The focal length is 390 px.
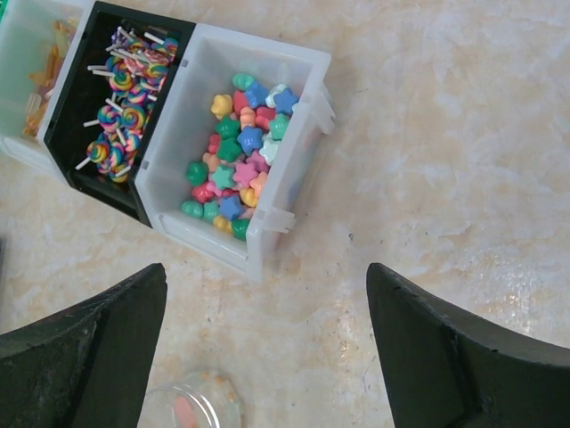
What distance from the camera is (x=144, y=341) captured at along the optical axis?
4.75 inches

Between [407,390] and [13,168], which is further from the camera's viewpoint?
[13,168]

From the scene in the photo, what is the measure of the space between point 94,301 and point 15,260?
1.514 feet

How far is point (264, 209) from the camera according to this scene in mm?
277

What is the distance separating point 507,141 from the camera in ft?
0.987

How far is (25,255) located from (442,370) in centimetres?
51.4

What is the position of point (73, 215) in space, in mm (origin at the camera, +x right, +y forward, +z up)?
(-246, 439, -2)

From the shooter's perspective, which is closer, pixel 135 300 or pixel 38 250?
pixel 135 300

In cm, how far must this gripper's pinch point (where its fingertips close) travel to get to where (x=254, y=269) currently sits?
16.6

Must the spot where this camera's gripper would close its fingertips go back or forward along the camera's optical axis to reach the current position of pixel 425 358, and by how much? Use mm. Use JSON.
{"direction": "back", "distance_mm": 56}

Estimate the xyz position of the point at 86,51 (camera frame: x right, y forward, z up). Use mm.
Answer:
(-188, 359, 154)

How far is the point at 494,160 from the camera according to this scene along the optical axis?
302 mm

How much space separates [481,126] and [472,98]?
0.024 meters

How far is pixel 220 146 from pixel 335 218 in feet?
0.399

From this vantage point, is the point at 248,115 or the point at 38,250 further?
the point at 38,250

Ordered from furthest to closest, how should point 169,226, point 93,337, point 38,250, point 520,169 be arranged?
1. point 38,250
2. point 169,226
3. point 520,169
4. point 93,337

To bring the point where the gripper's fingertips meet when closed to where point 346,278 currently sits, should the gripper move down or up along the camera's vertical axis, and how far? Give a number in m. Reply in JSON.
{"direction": "down", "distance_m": 0.034}

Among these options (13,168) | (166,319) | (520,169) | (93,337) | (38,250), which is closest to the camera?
(93,337)

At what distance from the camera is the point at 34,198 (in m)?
0.463

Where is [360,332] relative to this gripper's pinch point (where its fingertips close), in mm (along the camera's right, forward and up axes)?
(70, 173, -77)

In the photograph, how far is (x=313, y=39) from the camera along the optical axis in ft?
1.195

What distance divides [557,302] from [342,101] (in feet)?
0.757

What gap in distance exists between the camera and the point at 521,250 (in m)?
0.289

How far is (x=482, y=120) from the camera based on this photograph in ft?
1.012

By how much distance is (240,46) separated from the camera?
0.989 feet

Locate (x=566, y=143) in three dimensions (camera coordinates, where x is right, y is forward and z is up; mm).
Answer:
(209, 288, 52)
